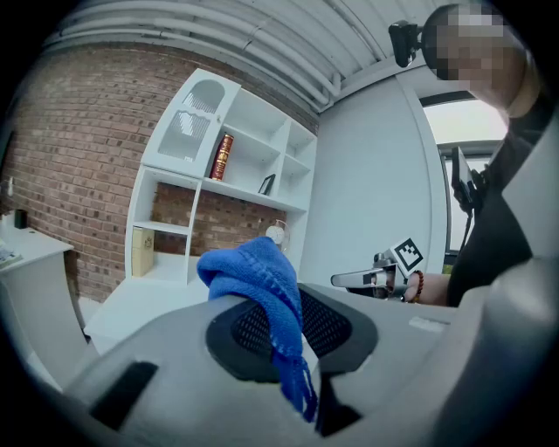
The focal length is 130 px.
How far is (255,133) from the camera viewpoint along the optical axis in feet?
3.034

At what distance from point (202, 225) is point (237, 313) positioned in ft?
3.010

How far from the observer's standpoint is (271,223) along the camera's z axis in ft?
3.714

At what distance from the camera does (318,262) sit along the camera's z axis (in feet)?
3.851

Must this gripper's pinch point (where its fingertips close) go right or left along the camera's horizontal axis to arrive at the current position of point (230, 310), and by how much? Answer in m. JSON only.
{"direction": "left", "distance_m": 0.039}

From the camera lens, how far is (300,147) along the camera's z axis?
1121 mm

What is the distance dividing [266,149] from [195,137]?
43.0 centimetres

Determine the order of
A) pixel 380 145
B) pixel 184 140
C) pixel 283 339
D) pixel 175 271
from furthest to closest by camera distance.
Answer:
pixel 380 145, pixel 175 271, pixel 184 140, pixel 283 339

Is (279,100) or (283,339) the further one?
(279,100)

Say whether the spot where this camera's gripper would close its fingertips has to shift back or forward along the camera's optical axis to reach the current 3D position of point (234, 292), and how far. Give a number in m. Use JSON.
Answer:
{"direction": "back", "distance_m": 0.026}

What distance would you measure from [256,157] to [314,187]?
72.3 centimetres

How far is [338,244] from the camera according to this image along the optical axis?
1.048 metres

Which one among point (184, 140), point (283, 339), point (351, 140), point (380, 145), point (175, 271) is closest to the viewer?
point (283, 339)

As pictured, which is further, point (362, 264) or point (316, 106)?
point (316, 106)

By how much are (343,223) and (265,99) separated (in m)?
1.408

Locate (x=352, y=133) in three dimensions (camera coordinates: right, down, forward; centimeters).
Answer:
(68.5, -87.9, 107.4)

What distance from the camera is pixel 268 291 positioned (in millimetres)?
86

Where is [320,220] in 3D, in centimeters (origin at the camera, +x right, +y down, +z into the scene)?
(36.3, -1.4, 123.5)

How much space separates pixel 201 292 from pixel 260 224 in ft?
2.208

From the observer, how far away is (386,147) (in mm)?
805

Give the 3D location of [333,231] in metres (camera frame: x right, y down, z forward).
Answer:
(0.439, 0.087, 1.111)

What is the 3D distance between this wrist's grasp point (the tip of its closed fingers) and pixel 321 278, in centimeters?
115.1

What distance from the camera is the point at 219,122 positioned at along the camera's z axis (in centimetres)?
54.8

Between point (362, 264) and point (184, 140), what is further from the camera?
point (362, 264)

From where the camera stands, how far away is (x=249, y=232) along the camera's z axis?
1020 mm

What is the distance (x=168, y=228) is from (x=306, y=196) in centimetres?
86.8

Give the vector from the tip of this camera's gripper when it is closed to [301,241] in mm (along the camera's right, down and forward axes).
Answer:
(129, 90, 841)
